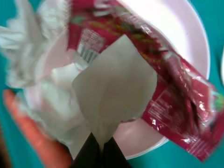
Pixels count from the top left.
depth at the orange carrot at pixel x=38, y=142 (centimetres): 16.1
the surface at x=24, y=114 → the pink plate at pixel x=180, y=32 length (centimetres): 18.6
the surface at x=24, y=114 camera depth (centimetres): 16.6
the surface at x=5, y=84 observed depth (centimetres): 17.8
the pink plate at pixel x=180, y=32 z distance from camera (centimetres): 15.0
